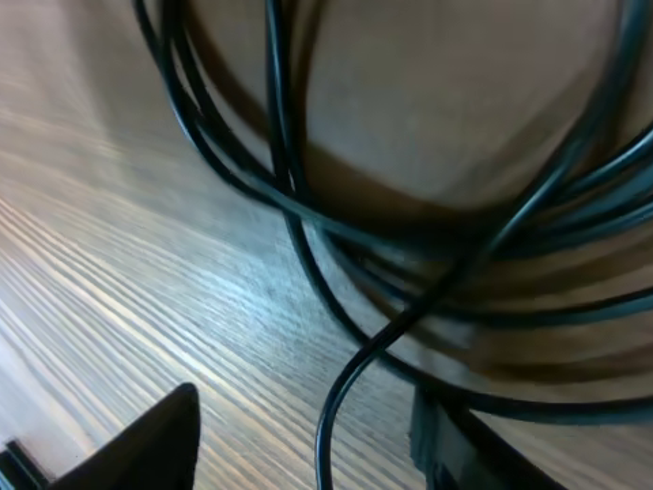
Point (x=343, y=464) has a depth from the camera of 135 millimeters.
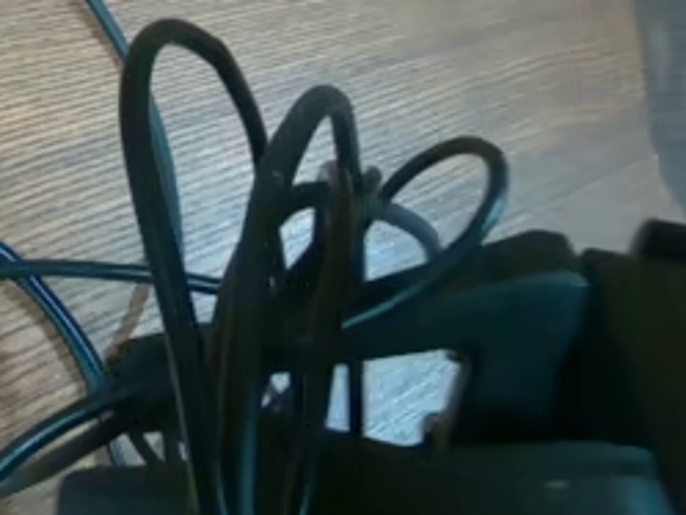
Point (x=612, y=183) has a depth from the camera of 411 millimeters.
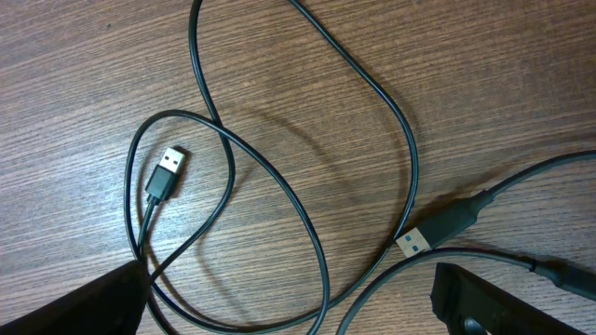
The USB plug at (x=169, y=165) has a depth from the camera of 179 millimeters.
